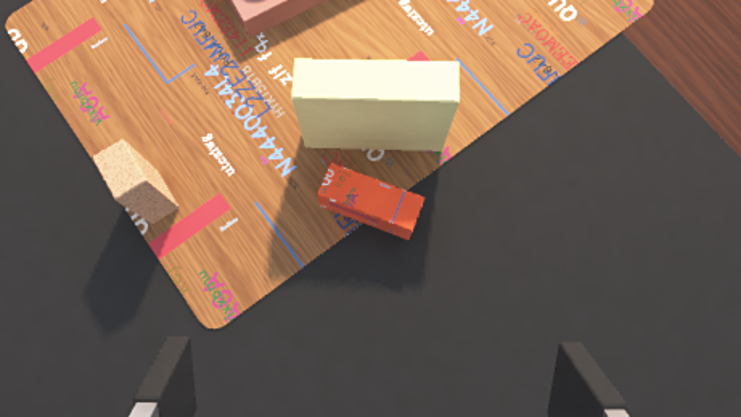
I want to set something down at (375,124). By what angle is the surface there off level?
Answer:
90°
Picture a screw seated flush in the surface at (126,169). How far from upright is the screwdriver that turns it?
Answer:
1°
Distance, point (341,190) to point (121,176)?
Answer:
134 mm
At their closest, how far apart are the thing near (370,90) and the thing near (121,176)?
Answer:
98 mm
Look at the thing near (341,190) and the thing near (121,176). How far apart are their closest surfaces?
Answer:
99 mm
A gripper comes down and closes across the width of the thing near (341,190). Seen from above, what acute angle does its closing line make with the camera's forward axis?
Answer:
21°
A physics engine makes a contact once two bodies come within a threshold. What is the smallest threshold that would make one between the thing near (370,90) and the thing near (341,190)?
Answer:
20 mm
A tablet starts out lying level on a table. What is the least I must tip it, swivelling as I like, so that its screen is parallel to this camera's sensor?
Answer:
16°
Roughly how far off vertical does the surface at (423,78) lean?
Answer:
90°
